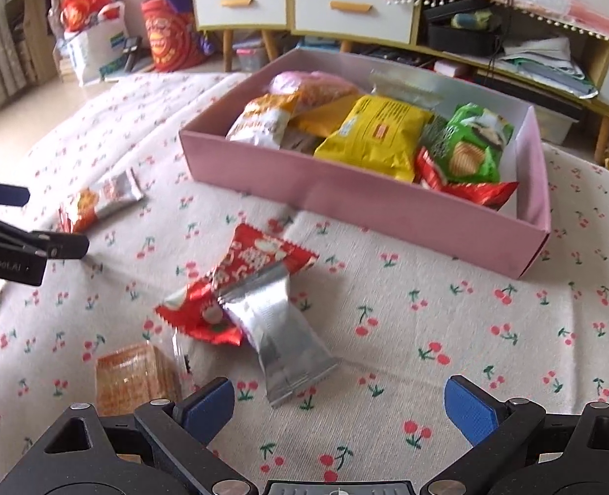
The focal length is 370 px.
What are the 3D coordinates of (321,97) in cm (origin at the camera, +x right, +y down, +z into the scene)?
(1.2, -13.0, 30.2)

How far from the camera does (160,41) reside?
1.268 m

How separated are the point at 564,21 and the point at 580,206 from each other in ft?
2.561

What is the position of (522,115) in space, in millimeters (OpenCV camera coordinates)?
(206, -136, 297)

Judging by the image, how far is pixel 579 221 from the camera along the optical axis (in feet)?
0.797

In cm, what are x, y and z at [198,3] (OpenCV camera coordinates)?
(-38.8, -86.6, 105.2)

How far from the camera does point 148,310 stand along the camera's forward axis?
0.199 metres

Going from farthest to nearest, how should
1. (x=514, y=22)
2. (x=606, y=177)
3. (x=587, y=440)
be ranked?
(x=514, y=22) → (x=606, y=177) → (x=587, y=440)

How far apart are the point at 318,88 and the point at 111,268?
0.215m

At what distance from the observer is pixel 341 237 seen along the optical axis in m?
0.234

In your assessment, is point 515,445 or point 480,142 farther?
point 480,142

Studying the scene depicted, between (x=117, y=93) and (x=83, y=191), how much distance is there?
0.246m

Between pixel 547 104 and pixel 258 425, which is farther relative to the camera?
pixel 547 104

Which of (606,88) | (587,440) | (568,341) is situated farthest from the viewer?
(606,88)

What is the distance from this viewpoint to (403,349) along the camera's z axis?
179mm

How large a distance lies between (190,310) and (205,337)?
17 mm

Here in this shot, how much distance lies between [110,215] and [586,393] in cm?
34.5

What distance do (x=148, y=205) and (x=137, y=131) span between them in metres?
0.138

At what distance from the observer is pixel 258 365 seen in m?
0.177

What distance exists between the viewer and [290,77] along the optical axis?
0.296 m

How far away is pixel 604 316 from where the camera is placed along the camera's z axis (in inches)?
7.15

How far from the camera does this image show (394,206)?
0.696ft

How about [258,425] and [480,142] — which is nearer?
[258,425]
